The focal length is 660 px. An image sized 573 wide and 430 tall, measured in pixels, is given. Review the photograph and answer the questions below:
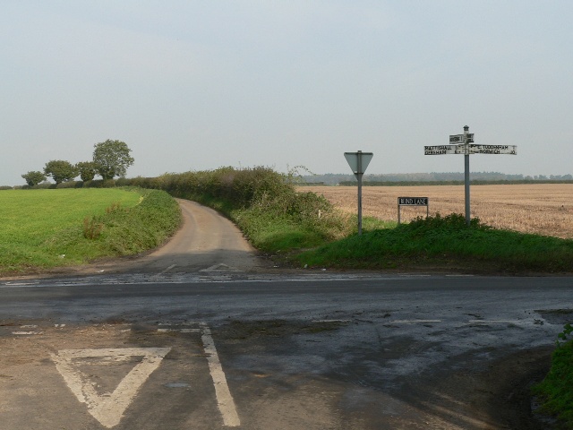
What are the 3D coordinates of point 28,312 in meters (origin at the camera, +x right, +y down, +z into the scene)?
(-4.53, 1.70, 11.64)

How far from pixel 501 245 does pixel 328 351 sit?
1126 cm

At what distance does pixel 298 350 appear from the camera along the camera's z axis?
8.84 meters

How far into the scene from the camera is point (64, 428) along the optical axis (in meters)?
5.85

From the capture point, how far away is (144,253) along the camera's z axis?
26.7m

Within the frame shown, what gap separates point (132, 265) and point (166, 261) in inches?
64.4

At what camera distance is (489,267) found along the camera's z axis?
17938 mm

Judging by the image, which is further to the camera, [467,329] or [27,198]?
[27,198]

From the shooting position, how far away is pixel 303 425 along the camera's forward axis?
19.6 ft

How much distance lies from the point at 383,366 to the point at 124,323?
14.9 ft

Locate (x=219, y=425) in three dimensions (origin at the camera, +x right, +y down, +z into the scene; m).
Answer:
(-0.60, 1.87, 5.92)

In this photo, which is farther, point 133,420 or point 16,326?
point 16,326

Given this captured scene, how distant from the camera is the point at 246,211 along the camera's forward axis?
41.5 metres

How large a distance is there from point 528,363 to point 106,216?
91.6 ft

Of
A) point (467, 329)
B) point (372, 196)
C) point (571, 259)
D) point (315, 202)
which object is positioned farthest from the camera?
point (372, 196)

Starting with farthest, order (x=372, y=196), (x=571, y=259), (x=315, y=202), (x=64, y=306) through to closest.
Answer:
(x=372, y=196), (x=315, y=202), (x=571, y=259), (x=64, y=306)

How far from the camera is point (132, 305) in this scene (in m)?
12.2

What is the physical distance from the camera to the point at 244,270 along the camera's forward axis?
65.5 feet

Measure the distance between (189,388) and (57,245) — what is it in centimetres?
1967

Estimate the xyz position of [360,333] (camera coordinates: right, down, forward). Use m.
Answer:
(1.09, 1.76, 9.82)

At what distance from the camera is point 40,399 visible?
6719mm

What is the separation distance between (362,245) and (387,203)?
1606 inches

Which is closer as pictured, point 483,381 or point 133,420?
point 133,420
